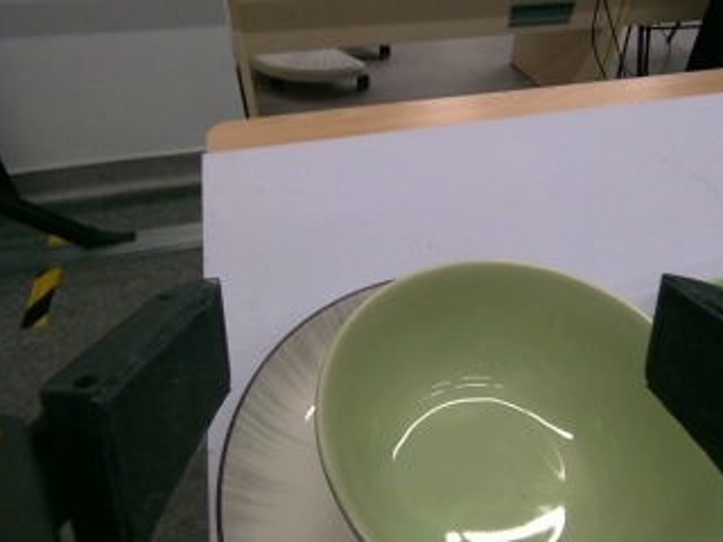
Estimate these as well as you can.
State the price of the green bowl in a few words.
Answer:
Can't tell from the photo.
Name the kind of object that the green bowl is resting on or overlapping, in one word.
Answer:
Plate
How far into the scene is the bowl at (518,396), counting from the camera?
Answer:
20.6 centimeters
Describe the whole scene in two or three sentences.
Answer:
A glossy green bowl and a pale, dark-rimmed plate are on a white-covered table, with dark gripper jaws visible on both sides. Behind the table are a wooden desk, some cables and a light-coloured base on casters. The floor is grey, with a piece of yellow and black striped tape on the left.
